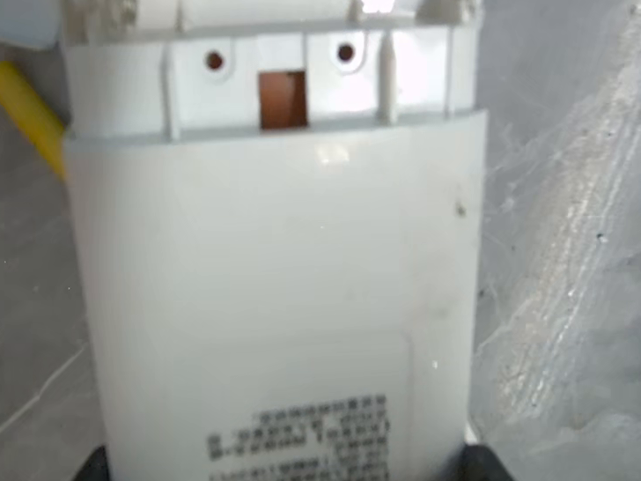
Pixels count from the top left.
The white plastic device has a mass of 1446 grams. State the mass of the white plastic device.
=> The white plastic device has a mass of 1446 grams.
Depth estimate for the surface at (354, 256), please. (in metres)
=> 0.074 meters, roughly.
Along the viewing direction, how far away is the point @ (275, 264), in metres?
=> About 0.073 meters.
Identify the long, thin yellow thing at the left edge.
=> A yellow rod or cable, partly hidden
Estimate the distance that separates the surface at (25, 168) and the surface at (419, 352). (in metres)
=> Close to 0.159 meters.
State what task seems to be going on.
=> The gripper seems to be holding or about to grasp the white plastic device.
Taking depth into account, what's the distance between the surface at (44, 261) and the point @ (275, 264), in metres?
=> approx 0.155 meters
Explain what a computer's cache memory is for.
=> Cache memory keeps frequently used data close to the processor so it can be reached more quickly.
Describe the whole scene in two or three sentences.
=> A white plastic device with rounded sides fills most of the view, with two small holes and a rectangular opening near its top and blurry dark printing near its bottom. It is in front of a grey, marble-like surface with pale streaks. Part of a yellow, rod-like object shows at the left, and dark gripper tips are just visible at the bottom.
